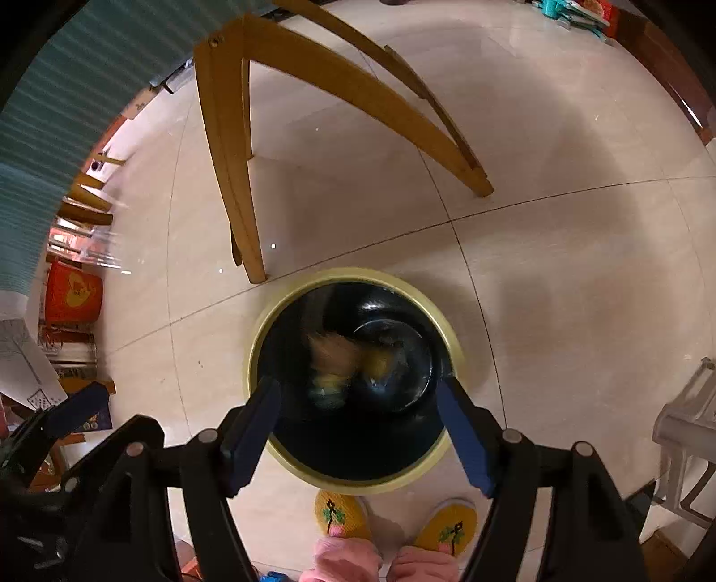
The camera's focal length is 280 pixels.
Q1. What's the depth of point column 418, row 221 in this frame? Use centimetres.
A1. Approx. 50.0 centimetres

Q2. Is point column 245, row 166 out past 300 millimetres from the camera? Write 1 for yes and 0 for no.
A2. 0

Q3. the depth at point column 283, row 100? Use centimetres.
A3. Approx. 64.7 centimetres

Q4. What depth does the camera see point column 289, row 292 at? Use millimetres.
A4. Approx. 276 millimetres

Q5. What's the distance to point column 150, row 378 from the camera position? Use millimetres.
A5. Approx. 666 millimetres

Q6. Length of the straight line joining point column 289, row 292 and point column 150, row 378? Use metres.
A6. Approx. 0.750 metres

